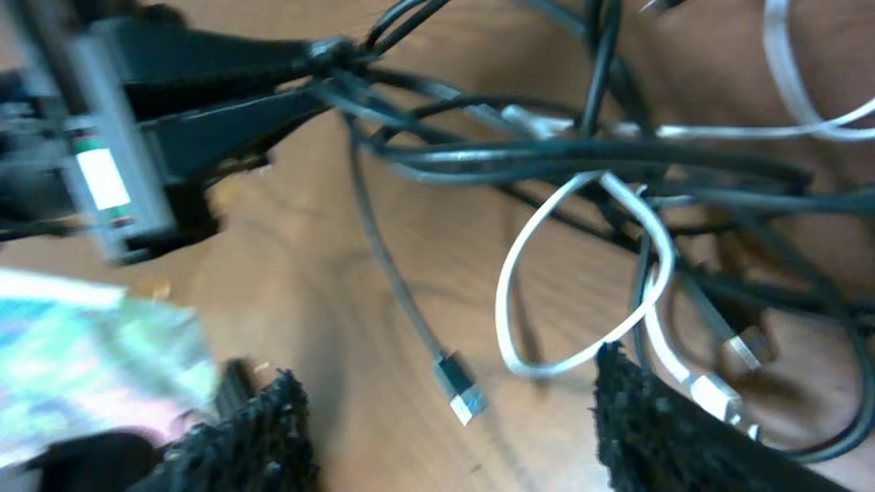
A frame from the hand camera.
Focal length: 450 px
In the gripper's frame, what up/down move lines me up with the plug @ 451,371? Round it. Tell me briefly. Shift 0.11 meters down.
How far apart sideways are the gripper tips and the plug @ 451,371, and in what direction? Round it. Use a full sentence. The off-center distance of the plug @ 451,371 from the gripper centerline is 0.01 meters right.
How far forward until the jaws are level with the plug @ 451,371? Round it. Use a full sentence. Ignoring sideways offset, the plug @ 451,371 is ahead of the fingertips along the approach axis by 0.14 meters.
